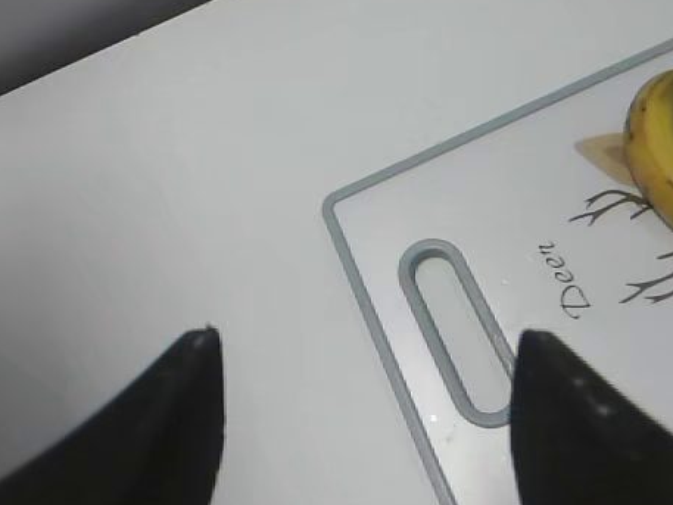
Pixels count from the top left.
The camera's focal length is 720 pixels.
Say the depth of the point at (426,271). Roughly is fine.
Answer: 432 mm
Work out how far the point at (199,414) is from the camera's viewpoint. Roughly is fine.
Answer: 108 mm
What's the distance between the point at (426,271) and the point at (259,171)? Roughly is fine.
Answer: 139 mm
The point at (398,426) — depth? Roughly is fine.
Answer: 405 mm
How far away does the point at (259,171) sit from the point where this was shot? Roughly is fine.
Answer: 493 mm
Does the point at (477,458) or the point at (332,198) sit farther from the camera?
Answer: the point at (332,198)
